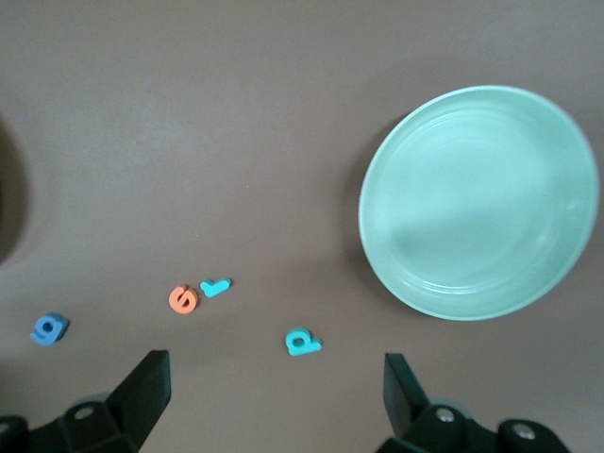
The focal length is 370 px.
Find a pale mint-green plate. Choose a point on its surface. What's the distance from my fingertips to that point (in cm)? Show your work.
Where the fingertips would meet: pixel (280, 360), depth ≈ 16.4 cm
Pale mint-green plate: pixel (477, 203), depth ≈ 32.3 cm
Ahead = object depth - fingertip depth = 32.3 - 16.4 = 15.9 cm
Right of the fingertips ≈ 16.4 cm
Down from the fingertips ≈ -8.2 cm
Total distance = √(ahead² + right² + down²) = √(15.9² + 16.4² + (-8.2)²) = 24.3 cm
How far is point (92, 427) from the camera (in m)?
0.100
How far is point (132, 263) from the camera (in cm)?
34.4
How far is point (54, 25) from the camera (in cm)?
29.9
